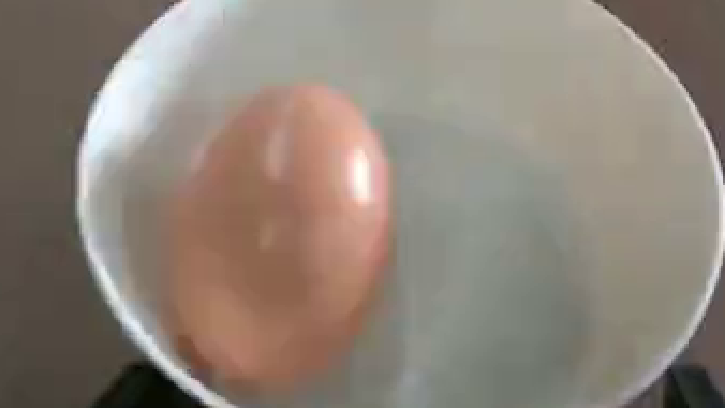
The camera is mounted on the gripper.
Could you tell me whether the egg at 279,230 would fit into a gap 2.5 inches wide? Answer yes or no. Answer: Yes.
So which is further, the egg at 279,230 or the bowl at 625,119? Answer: bowl
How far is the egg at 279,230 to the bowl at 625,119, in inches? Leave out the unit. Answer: 3
